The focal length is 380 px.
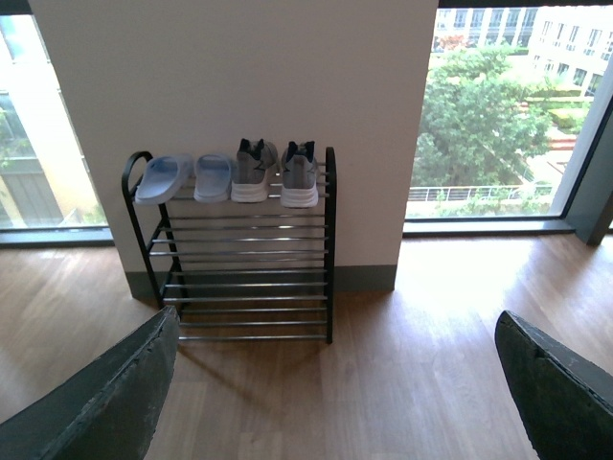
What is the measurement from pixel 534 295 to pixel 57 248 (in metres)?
1.806

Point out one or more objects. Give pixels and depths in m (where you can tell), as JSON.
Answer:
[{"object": "wooden floor", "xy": [420, 335], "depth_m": 1.133}, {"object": "shoe rack", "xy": [240, 260]}, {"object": "pale blue slides", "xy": [183, 177], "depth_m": 0.909}, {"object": "grey sneakers", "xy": [298, 175], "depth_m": 0.874}]

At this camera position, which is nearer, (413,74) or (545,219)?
(413,74)

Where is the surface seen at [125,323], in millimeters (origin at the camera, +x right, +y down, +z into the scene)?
(-555, 273, 1163)

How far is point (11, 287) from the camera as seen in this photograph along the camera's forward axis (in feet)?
4.290

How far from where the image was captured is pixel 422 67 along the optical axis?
0.881 metres

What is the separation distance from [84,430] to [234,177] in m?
0.880

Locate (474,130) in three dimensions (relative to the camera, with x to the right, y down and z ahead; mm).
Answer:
(657, -407, 1487)

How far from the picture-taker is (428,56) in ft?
2.847

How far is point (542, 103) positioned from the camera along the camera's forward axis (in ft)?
4.714

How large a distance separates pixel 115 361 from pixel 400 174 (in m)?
1.031

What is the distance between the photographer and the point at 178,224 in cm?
113.0

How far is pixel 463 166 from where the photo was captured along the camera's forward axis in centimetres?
156.2

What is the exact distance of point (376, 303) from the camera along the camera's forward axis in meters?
1.246

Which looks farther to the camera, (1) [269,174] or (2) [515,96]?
(2) [515,96]

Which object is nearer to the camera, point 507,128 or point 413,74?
point 413,74

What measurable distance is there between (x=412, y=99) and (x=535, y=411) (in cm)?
94.3

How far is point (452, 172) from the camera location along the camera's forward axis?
62.01 inches
